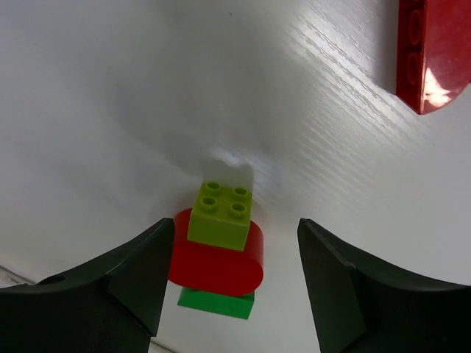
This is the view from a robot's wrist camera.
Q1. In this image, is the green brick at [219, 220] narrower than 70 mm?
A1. Yes

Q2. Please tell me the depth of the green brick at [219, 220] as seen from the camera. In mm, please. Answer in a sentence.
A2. It's about 150 mm away.

